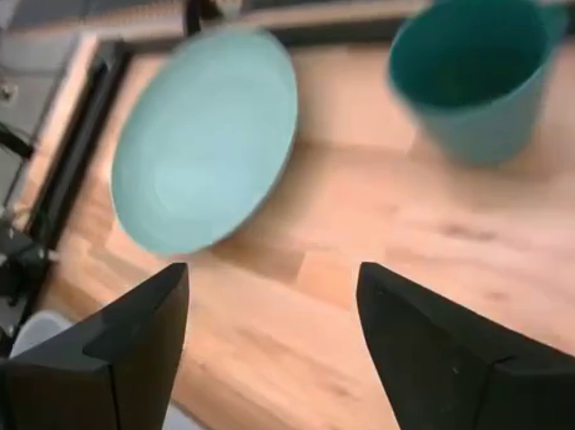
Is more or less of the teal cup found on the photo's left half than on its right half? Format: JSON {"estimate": "less"}
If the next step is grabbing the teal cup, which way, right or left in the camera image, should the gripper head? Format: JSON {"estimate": "right"}
